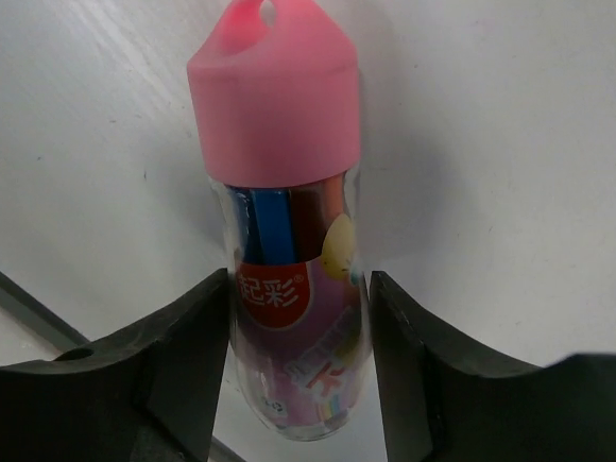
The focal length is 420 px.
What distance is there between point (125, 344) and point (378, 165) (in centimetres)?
9.3

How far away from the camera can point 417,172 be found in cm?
14.0

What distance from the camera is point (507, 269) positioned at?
16.0cm

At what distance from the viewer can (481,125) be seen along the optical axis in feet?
0.432

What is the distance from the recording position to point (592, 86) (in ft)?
0.410

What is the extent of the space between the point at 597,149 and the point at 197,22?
0.133 m

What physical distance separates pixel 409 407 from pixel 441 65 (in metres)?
0.096

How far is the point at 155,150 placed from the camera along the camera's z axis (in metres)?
0.138

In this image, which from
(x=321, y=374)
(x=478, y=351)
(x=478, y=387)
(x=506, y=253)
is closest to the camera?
(x=478, y=387)

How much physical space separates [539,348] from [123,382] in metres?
0.176

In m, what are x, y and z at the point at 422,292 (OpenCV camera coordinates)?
(0.046, 0.025, 0.166)

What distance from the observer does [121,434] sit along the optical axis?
0.068 metres

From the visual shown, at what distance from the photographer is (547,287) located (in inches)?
6.44

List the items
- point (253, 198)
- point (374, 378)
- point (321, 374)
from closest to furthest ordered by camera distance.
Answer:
point (253, 198)
point (321, 374)
point (374, 378)

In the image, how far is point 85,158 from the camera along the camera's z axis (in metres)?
0.140

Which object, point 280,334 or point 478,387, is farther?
point 280,334

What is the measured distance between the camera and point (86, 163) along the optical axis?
14.1 centimetres

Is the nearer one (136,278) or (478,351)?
(478,351)

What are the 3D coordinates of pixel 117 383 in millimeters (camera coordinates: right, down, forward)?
(-30, 24, 66)

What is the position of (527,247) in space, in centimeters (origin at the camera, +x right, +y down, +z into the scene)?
(8.3, 0.6, 15.5)

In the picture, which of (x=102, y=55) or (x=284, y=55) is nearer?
(x=284, y=55)

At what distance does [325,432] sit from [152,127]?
11.7 cm

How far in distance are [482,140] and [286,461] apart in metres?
0.191
